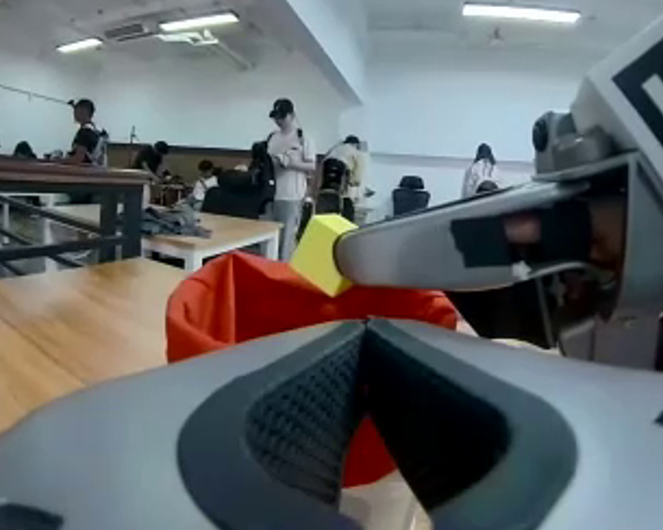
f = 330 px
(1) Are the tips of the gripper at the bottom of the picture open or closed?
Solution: Closed, tips touching
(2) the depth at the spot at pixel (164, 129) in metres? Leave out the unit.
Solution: 4.54
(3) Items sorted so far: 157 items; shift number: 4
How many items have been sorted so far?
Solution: 157 items
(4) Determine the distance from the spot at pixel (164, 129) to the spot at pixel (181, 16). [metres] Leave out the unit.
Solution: 1.77
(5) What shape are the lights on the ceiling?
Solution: Long and rectangular
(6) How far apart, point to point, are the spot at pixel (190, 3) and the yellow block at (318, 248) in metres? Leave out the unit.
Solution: 4.75
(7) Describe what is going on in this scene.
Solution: A gripper in the foreground faces a red fabric container on a wooden table, while another robot arm reaches in from the right with a yellow object at its end. Behind them is a bright room with white walls and ceiling lights, where several people are standing or sitting around tables.
